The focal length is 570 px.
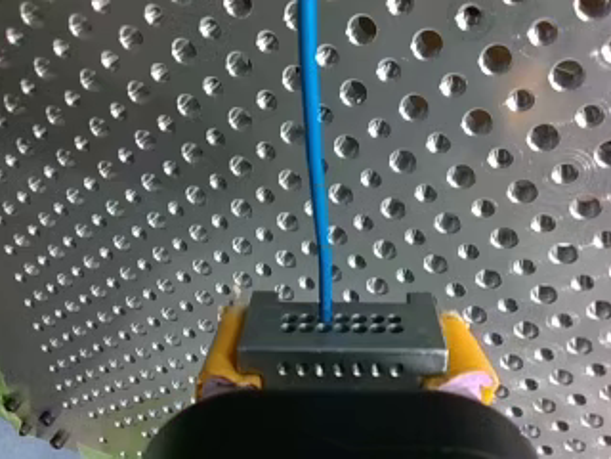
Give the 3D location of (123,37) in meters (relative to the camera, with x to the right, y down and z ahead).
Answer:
(-0.063, -0.066, 0.206)

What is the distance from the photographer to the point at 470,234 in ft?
0.67

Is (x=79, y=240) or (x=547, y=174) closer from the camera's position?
(x=547, y=174)

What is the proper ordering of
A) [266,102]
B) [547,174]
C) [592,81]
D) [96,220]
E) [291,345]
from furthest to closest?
[96,220]
[266,102]
[547,174]
[592,81]
[291,345]

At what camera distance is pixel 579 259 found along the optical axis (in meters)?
0.19

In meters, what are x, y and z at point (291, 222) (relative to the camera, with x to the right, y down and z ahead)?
(-0.006, -0.003, 0.233)

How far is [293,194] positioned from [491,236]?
0.246 ft

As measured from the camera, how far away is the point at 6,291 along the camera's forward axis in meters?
0.34

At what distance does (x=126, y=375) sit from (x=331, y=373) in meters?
0.27

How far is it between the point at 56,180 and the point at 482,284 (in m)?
0.19

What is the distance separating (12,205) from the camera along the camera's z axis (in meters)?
0.29

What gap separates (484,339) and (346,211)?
7.8 centimetres

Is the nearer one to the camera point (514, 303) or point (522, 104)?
point (522, 104)

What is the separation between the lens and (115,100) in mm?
223

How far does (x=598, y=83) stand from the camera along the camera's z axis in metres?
0.16

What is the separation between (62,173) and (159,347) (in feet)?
0.36

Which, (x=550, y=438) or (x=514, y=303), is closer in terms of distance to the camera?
(x=514, y=303)

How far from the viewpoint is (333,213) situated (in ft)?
0.72

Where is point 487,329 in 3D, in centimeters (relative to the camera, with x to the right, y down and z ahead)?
(7.3, 4.0, 22.7)

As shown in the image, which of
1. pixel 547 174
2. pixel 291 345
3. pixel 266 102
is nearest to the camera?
pixel 291 345

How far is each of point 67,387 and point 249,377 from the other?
0.31 metres

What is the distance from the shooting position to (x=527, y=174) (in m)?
0.18

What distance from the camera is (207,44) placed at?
0.641ft
